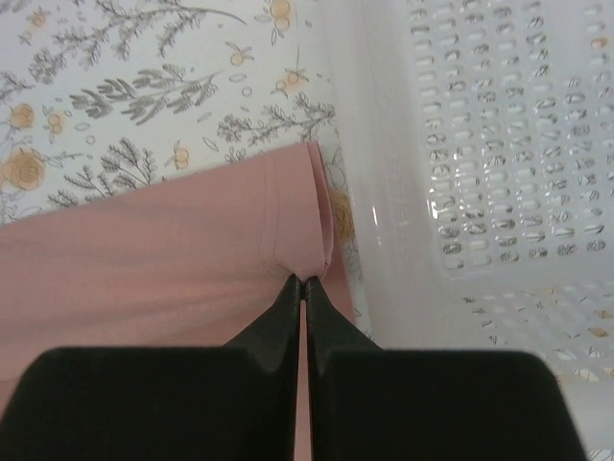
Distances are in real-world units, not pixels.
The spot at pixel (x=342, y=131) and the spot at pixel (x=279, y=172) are 2.0 inches apart.
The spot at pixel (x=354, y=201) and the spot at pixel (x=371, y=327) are 3.2 inches apart.
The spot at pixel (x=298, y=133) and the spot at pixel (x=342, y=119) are 1.2 inches apart.
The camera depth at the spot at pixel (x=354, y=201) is 9.4 inches.
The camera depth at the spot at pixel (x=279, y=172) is 8.7 inches.
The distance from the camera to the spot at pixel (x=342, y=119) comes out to 9.4 inches.
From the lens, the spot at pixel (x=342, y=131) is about 9.4 inches away.
